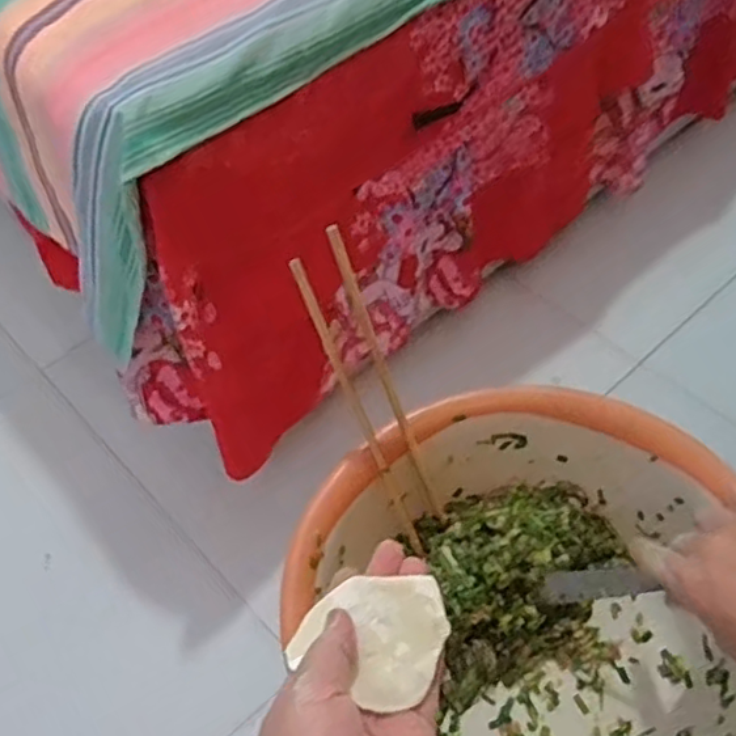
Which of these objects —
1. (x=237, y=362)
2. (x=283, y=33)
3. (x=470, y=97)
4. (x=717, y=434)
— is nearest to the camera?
(x=283, y=33)

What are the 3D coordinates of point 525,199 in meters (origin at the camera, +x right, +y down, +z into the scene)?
(0.202, -0.211, 1.013)

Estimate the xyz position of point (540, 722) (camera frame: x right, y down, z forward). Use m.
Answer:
(0.113, 0.233, 0.485)

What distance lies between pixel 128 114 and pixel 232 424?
321 millimetres

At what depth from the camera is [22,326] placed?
1176mm

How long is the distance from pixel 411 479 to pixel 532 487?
0.320 ft

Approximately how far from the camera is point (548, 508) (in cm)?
52.9

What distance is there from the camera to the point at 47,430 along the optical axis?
1020 mm

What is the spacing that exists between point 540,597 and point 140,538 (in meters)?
0.582

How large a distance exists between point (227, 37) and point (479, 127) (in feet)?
1.100

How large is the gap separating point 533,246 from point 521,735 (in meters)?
0.764

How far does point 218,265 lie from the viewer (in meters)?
0.729

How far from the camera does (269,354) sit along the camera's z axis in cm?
81.0

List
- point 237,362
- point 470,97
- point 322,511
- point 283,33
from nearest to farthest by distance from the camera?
1. point 322,511
2. point 283,33
3. point 237,362
4. point 470,97

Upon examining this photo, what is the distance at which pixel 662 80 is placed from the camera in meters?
1.087

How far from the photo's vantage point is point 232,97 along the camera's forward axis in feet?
2.230

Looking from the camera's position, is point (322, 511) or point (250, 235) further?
point (250, 235)

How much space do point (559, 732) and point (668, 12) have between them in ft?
2.975

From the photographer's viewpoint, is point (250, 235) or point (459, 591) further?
point (250, 235)

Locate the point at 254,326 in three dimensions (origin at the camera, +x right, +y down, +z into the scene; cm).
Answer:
(-11.4, -3.9, 78.7)

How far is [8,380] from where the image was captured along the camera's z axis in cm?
108.1

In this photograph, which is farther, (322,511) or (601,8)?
(601,8)

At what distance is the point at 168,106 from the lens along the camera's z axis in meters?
0.637
